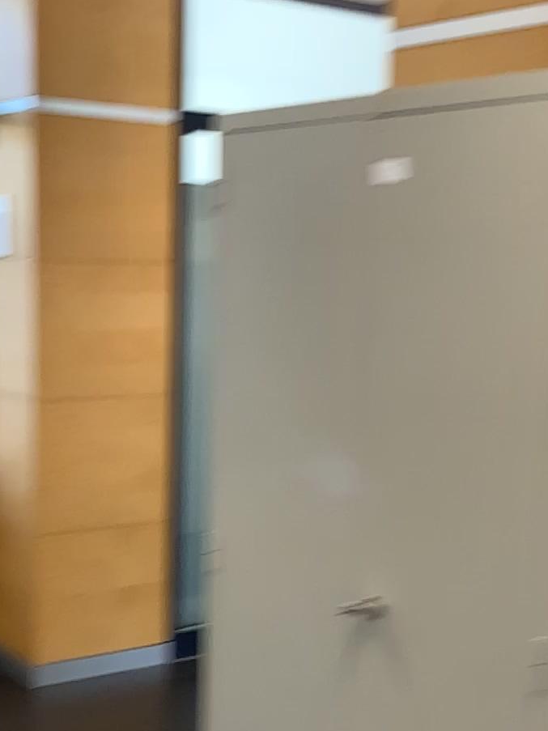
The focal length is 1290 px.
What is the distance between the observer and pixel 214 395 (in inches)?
107

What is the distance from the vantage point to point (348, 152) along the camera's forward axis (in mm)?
2415

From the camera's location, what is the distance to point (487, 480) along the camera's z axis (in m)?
2.15

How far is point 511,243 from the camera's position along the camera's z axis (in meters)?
2.11

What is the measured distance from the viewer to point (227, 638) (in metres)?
2.72

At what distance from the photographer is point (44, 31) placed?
15.2 ft

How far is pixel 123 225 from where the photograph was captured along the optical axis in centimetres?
491

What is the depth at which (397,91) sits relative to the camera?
9.21 feet

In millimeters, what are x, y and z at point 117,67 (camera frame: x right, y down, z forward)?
(-568, -1072, 4795)

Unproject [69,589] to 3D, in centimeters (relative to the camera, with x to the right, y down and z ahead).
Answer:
(-78, 85, 484)

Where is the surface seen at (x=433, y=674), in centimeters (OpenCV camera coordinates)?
(28, 55, 225)

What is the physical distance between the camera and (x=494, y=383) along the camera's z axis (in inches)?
84.2

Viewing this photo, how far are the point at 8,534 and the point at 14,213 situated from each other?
1167 mm
